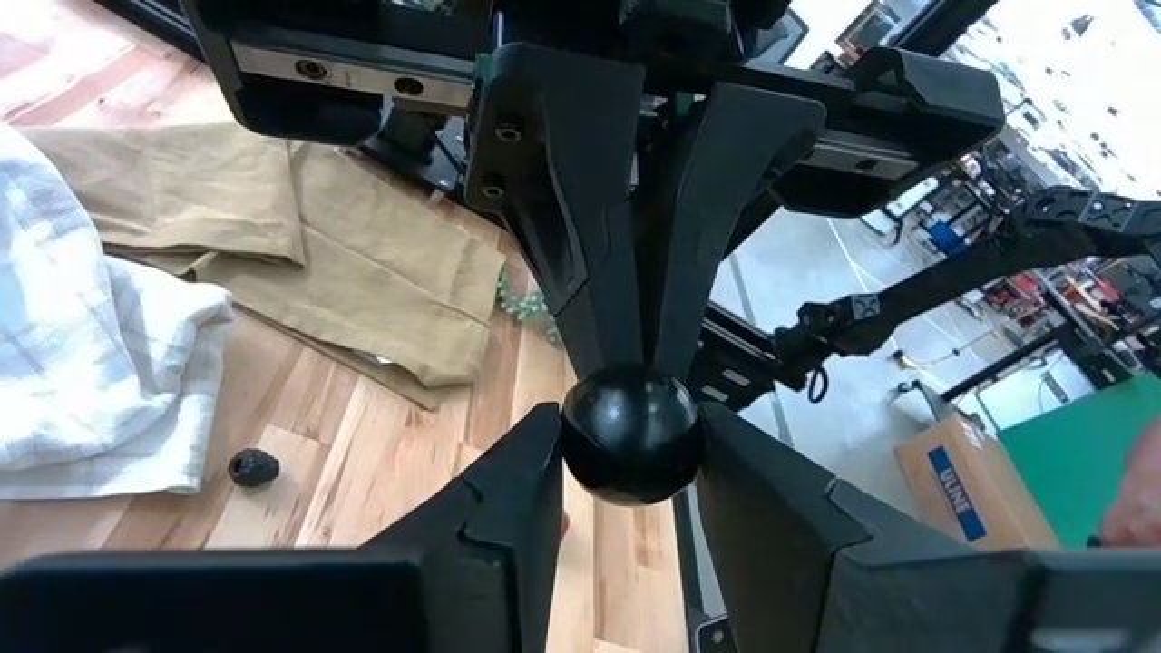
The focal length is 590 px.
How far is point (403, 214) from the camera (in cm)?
61.4
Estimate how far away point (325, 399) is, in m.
0.430
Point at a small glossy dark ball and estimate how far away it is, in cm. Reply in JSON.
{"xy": [630, 432], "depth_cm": 9.6}
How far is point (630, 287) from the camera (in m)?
0.114
